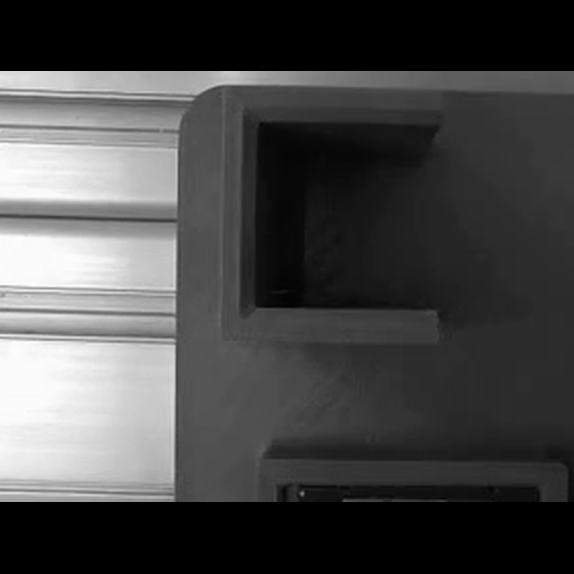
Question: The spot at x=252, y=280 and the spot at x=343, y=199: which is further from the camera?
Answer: The spot at x=343, y=199.

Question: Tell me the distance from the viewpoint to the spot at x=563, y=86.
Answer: 6.3 inches.

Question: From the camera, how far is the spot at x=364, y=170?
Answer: 6.2 inches.

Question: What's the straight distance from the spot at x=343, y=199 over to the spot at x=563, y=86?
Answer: 2.0 inches.

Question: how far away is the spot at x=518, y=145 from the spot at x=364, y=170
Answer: 1.2 inches.

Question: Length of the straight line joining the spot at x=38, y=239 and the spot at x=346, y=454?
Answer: 3.0 inches.

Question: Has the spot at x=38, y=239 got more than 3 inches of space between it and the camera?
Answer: Yes.

